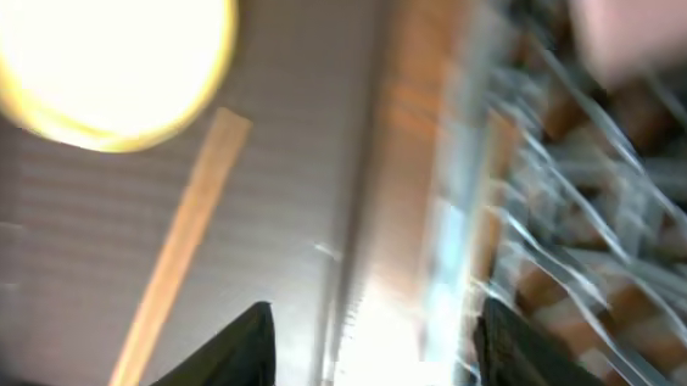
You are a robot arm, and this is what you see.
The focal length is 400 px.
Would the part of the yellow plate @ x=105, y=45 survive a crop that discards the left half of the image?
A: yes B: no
B: no
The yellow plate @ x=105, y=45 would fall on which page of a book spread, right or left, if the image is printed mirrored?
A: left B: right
B: right
